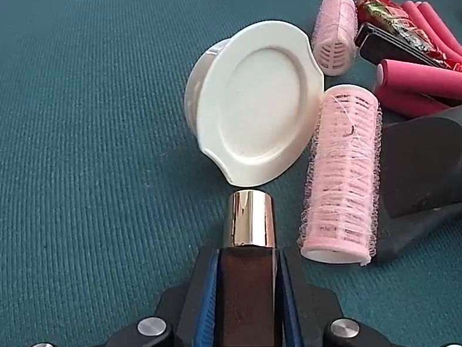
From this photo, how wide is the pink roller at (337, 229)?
Somewhere near 2.7 cm.
